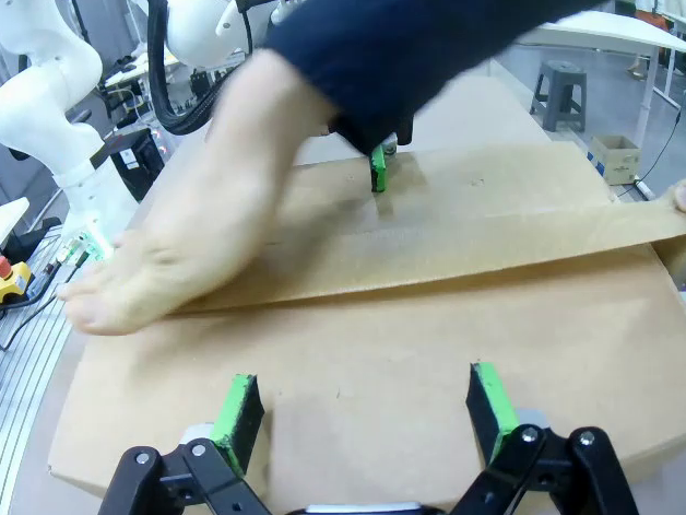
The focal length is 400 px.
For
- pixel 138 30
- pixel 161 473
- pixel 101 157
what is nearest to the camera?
pixel 161 473

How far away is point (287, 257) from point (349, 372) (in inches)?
3.50

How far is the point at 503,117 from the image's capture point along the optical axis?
0.545 metres

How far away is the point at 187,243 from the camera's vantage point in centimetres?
16.5

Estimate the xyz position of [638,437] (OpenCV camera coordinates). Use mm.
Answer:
(113, 68, 109)

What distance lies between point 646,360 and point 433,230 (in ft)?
0.438

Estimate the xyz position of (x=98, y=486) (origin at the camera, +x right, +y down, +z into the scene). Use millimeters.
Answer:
(-109, 100, 130)

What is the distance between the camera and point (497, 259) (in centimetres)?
18.0

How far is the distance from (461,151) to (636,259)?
15.1cm

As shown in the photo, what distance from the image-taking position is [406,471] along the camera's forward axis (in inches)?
4.95

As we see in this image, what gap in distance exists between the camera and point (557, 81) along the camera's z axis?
1878 mm

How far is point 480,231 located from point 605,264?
74 mm

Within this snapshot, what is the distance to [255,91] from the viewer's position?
15.8 cm

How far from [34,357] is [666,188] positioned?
2563mm

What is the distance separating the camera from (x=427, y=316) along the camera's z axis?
17.4 cm

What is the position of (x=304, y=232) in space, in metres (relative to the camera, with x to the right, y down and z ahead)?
(-0.024, -0.015, 0.243)

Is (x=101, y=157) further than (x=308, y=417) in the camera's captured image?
Yes

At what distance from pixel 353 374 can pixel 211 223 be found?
89 mm

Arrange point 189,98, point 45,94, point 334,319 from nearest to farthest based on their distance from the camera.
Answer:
1. point 334,319
2. point 45,94
3. point 189,98

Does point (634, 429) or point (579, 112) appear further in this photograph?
point (579, 112)

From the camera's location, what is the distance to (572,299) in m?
0.165

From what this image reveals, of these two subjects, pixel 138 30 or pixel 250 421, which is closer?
pixel 250 421

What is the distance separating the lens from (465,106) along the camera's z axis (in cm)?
59.0
